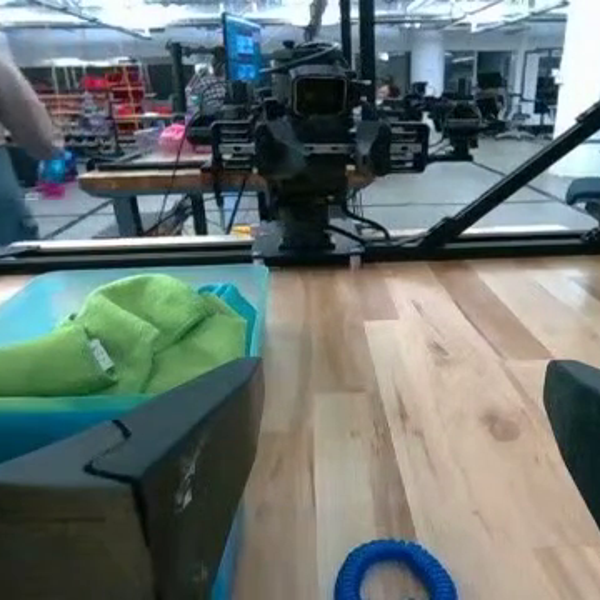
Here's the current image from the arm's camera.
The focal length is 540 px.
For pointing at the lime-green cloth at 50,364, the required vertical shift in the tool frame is down.
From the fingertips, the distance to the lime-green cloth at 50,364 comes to 0.284 m.
